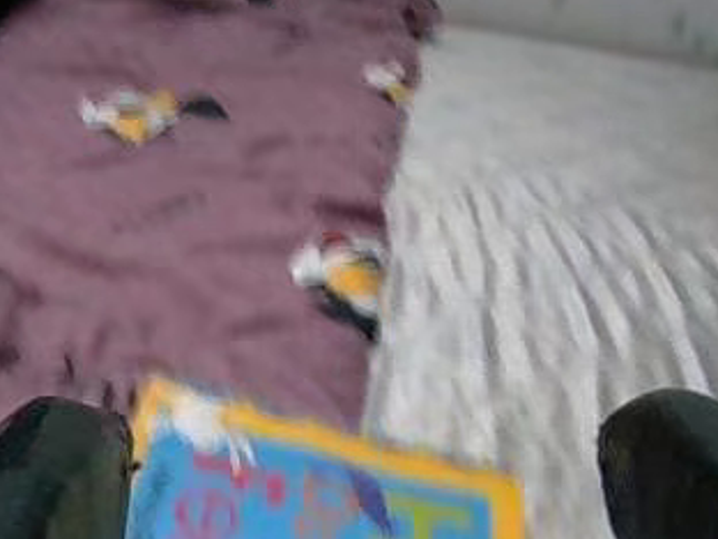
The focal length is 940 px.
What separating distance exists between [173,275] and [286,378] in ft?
0.416

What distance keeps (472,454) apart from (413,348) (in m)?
0.107

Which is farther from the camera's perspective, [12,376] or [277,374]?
[277,374]

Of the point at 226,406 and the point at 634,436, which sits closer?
the point at 634,436

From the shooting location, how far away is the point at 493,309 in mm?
672

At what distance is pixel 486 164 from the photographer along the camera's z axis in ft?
3.110

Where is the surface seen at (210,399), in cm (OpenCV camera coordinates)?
(-7.2, 6.3, 44.8)

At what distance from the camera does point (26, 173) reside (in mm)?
727

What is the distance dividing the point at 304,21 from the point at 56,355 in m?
0.850

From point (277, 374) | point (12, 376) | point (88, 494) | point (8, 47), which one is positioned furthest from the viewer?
point (8, 47)

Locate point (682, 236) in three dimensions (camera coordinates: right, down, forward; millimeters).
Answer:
(284, -27, 852)

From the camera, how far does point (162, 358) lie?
1.534 feet

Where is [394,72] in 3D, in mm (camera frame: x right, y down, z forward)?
(40, -224, 1119)

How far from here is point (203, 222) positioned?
0.675 meters

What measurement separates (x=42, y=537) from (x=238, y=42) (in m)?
1.089

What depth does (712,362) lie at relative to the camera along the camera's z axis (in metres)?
0.651

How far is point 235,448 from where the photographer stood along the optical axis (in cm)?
42.7

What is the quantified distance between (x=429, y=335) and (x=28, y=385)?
0.956ft

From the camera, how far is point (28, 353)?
438mm

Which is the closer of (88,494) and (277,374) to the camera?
(88,494)

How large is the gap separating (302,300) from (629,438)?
0.501m

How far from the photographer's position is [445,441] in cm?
52.4

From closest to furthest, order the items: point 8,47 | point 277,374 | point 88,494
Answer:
point 88,494 < point 277,374 < point 8,47
